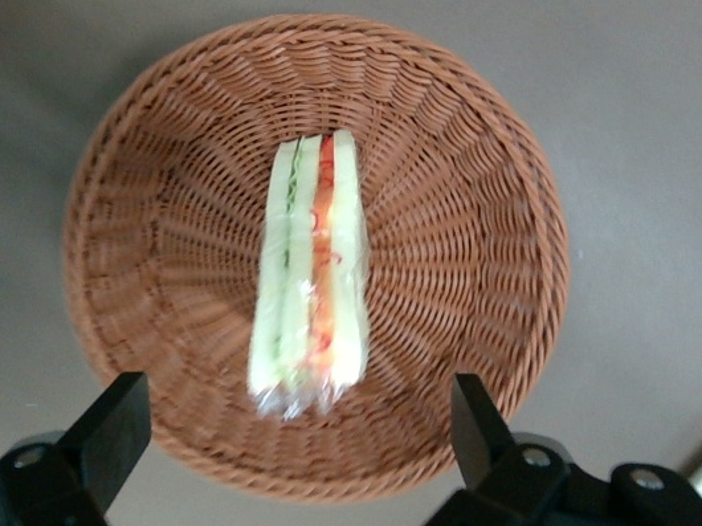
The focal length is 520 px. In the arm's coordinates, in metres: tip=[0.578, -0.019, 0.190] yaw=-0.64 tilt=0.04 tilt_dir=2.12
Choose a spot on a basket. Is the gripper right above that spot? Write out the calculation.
Basket: pixel (167, 203)
Going straight down, the gripper lands at: (322, 304)
Offset right in the image ≈ -0.109 m
Offset up in the image ≈ 0.036 m
Image right, in the arm's axes = (cos(yaw), sin(yaw)) = (cos(-0.64), sin(-0.64)) = (0.802, -0.597)
Image up, in the arm's axes = (-sin(yaw), cos(yaw)) = (0.597, 0.802)
Move = offset right · image right + offset up · image up = -0.109 · (0.802, -0.597) + 0.036 · (0.597, 0.802) = (-0.066, 0.094) m
New position = tip + move = (0.578, -0.019) + (-0.066, 0.094) = (0.512, 0.075) m
Distance to move = √((-0.066)² + 0.094²) = 0.115 m
Lined up (within 0.02 m)? 0.115 ≥ 0.02, so no
